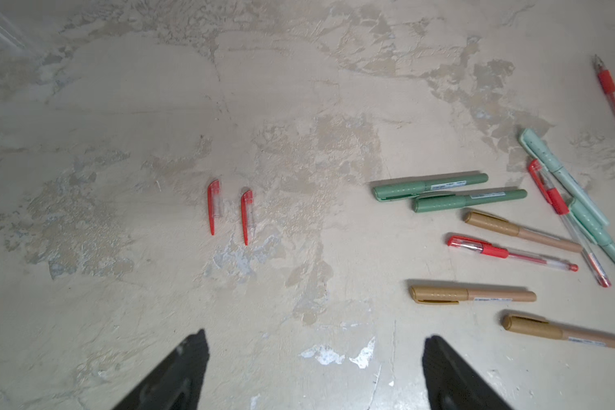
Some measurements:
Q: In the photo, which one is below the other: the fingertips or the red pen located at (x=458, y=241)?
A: the fingertips
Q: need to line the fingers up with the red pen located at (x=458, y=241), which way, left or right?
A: right
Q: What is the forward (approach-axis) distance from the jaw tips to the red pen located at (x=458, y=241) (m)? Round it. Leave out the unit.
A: 0.18
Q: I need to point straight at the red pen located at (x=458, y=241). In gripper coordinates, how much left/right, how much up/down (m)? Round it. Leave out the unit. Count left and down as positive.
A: [-0.16, 0.08]
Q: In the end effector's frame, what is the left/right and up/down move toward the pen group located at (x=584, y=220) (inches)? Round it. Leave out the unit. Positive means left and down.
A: [-12, 3]
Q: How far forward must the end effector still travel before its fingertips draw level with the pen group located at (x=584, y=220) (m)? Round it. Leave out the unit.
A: 0.20
